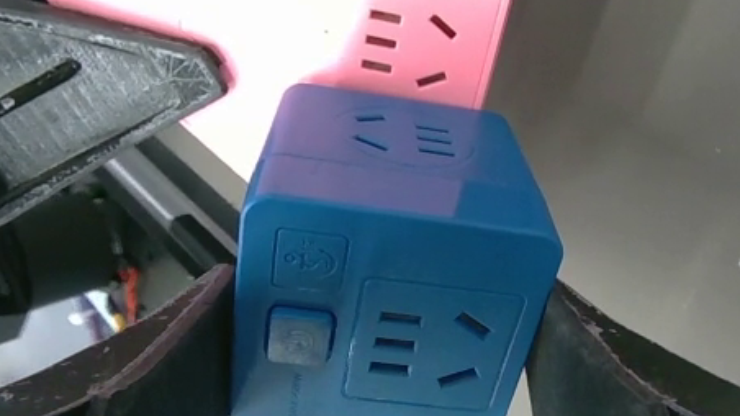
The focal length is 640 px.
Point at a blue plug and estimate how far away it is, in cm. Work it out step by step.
Location: (400, 249)
Opposite edges: (239, 254), (552, 284)
Apparent size = sqrt((552 - 239)^2 + (284 - 254)^2) = 314 px
Real size ≈ 5.7 cm
Distance = focal length * real size / apparent size = 640 * 5.7 / 314 = 11.6 cm
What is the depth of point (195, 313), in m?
0.110
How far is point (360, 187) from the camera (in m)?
0.117
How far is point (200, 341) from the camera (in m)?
0.106
